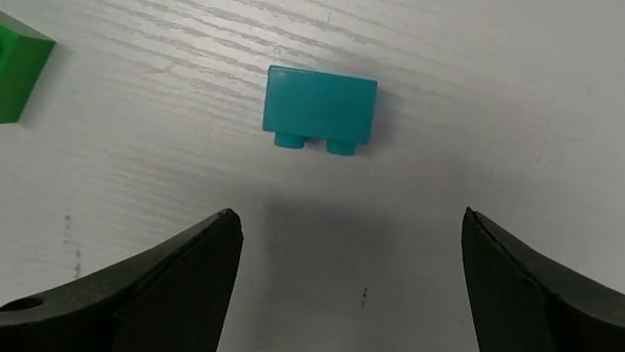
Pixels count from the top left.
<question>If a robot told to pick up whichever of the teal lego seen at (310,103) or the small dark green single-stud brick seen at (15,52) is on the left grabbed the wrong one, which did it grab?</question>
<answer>The teal lego.</answer>
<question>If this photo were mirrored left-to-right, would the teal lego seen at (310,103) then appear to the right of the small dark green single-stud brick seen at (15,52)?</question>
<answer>No.</answer>
